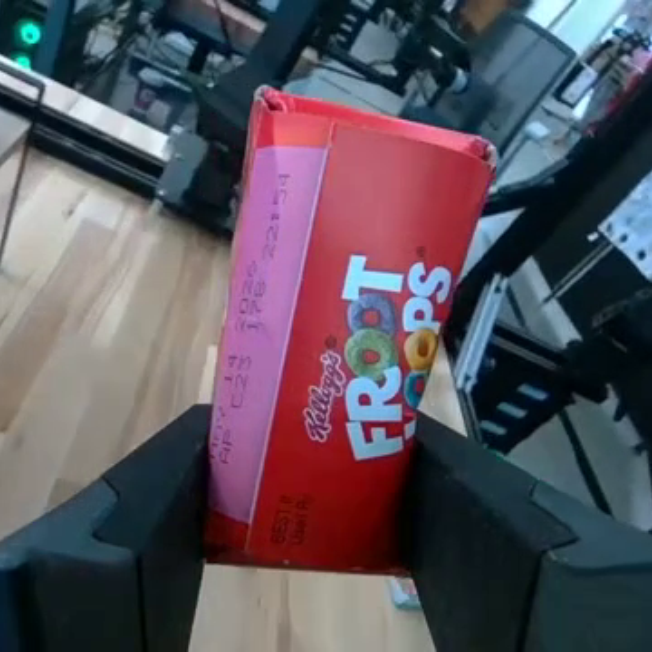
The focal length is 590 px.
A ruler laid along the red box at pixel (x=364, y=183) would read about 66 millimeters.
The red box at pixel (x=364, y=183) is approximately 30 millimeters in width.
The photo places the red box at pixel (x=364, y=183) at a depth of 82 millimeters.
